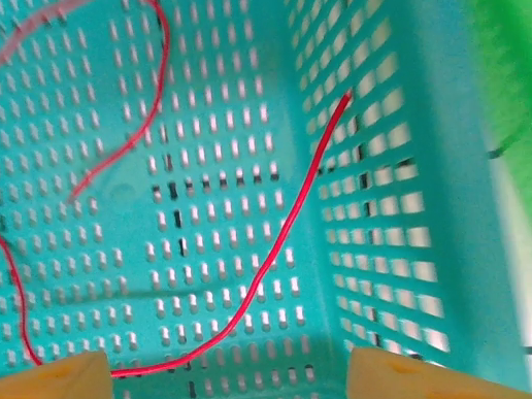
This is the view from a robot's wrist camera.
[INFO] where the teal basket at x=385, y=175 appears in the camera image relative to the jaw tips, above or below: above
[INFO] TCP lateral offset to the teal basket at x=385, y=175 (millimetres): 53 right
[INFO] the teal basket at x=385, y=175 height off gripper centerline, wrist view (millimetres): 25 up
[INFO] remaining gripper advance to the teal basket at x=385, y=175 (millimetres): 60
